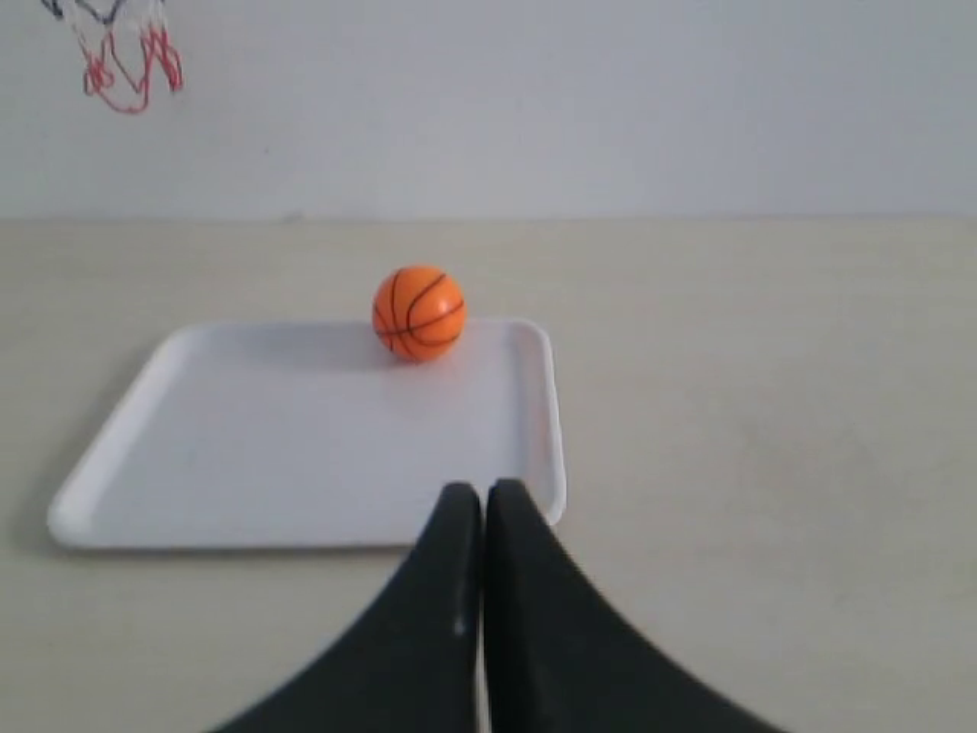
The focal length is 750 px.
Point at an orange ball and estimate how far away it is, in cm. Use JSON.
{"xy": [420, 312], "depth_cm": 45.5}
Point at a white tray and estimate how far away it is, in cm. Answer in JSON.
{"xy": [274, 442], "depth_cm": 43.1}
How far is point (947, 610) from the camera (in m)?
0.32
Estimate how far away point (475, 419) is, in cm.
44.2
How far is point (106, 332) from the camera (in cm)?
54.5
